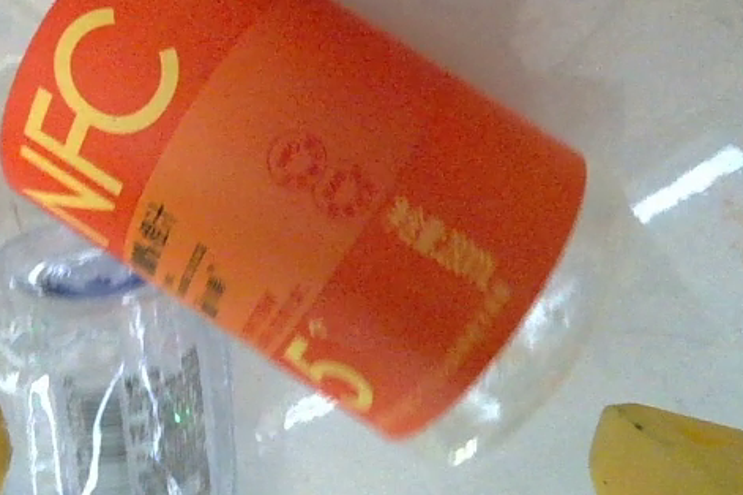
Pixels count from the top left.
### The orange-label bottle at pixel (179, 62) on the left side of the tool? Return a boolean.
True

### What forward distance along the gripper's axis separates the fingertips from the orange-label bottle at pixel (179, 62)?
About 0.011 m.

